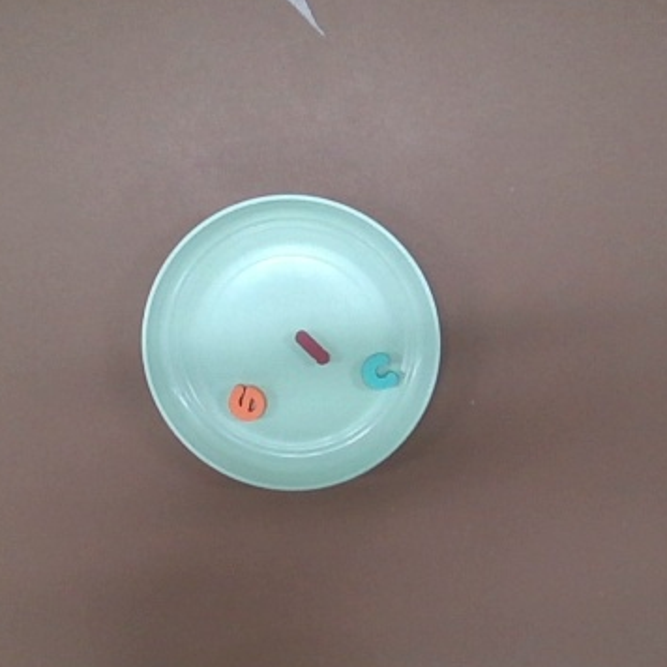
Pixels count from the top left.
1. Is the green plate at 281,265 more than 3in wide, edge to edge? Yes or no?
yes
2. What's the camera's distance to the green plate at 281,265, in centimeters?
roughly 48.2cm
